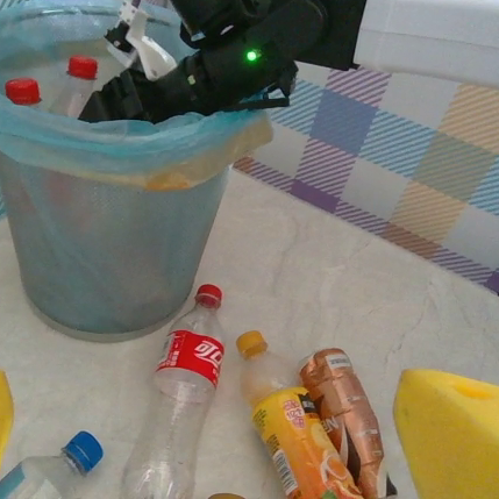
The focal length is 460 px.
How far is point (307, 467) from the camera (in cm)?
38.3
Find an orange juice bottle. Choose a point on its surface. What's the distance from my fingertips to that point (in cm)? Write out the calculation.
Where the fingertips would meet: at (203, 394), depth ≈ 9.3 cm
Orange juice bottle: at (313, 472), depth ≈ 37.9 cm
Ahead = object depth - fingertip depth = 37.9 - 9.3 = 28.6 cm
Right of the fingertips ≈ 9.5 cm
Down from the fingertips ≈ 17.5 cm
Total distance = sqrt(ahead^2 + right^2 + down^2) = sqrt(28.6^2 + 9.5^2 + 17.5^2) = 34.8 cm
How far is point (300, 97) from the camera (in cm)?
74.3
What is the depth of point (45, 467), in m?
0.365
